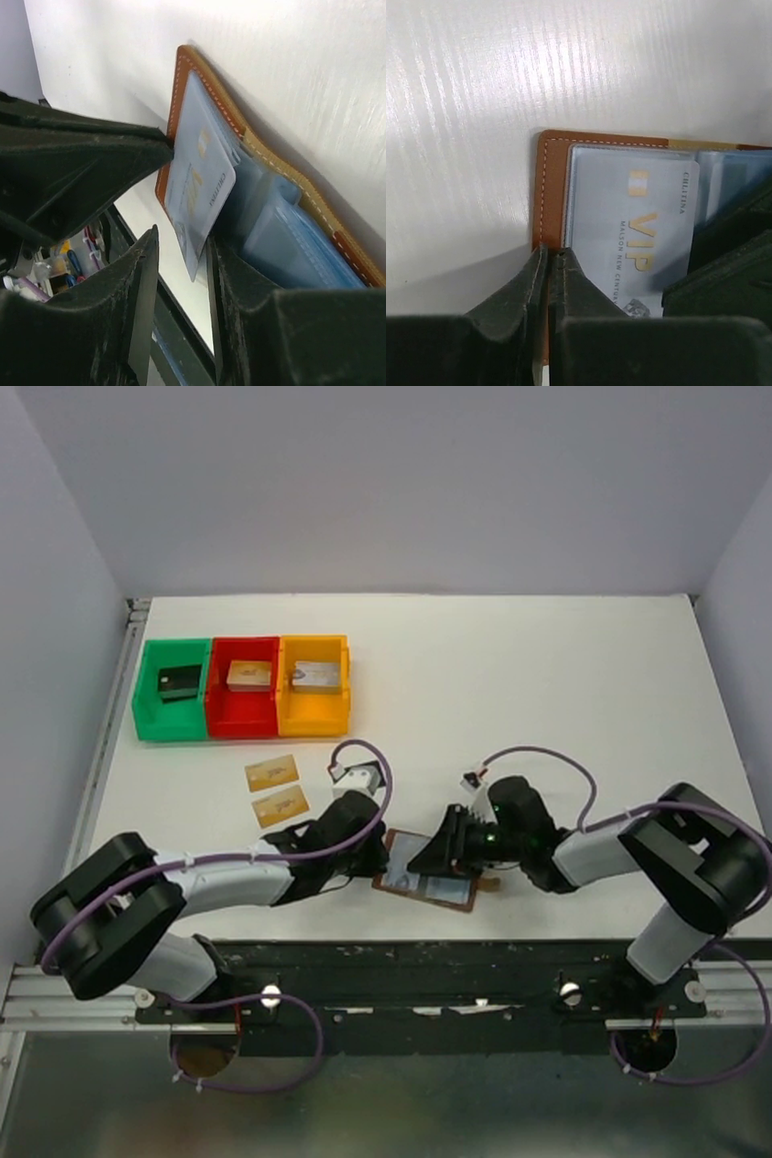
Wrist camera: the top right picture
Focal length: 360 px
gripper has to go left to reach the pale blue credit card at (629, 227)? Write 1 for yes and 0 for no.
0

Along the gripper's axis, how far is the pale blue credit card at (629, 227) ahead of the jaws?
That'd be 1.3 cm.

